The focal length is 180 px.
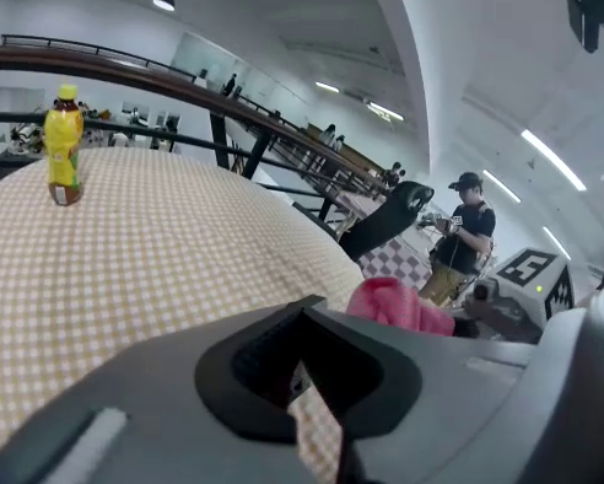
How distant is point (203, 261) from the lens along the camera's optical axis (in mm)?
319

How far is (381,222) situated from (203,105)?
3.538ft

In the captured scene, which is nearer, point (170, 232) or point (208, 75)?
point (170, 232)

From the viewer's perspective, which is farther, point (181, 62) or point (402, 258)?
point (181, 62)

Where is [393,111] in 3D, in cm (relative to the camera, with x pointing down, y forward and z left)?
(-384.5, 437.2, -280.3)

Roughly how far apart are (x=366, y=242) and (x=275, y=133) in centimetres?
81.2

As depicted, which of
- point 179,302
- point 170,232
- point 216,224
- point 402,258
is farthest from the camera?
point 402,258

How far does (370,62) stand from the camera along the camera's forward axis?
310.4 centimetres

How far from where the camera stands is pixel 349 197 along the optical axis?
1.515 meters

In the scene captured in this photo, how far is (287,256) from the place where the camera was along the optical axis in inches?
18.43

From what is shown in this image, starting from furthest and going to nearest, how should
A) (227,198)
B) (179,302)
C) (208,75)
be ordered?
(208,75)
(227,198)
(179,302)

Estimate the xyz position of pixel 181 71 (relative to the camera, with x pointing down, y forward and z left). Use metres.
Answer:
(-4.837, 3.415, 3.599)

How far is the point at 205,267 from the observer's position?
0.312 m

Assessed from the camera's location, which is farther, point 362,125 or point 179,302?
point 362,125

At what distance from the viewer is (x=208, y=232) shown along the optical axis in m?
0.376

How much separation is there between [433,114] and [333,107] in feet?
16.768

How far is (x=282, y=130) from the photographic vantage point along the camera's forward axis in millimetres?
951

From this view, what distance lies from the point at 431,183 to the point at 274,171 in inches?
191.99

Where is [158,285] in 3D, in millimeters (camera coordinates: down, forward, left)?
(72, 238, 213)

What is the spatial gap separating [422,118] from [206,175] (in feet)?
10.259

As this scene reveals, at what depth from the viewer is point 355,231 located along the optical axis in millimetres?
1160

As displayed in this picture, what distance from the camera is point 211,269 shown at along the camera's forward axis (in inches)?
12.44

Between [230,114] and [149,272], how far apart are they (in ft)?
2.632
